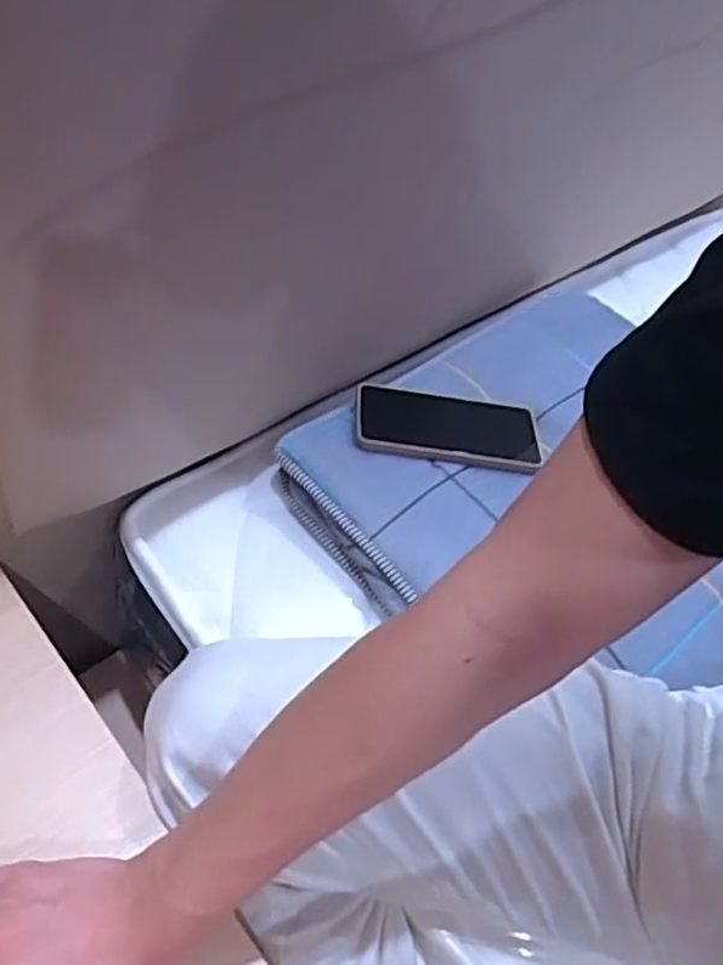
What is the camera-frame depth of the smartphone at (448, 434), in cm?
68.3
